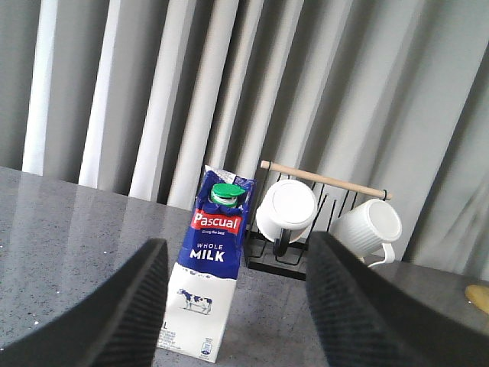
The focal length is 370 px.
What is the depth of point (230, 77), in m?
0.767
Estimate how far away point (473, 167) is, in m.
0.846
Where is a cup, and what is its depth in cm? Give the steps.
Pixel: (286, 212)
Edge pixels: (265, 237), (306, 185)
Span in pixels = √((306 − 265)² + (237 − 185)²) = 66 px
Physical span ≈ 11.8 cm
Depth = focal length × physical span / span in pixels = 370 × 11.8 / 66 = 66.2 cm
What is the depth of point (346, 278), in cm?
8.8
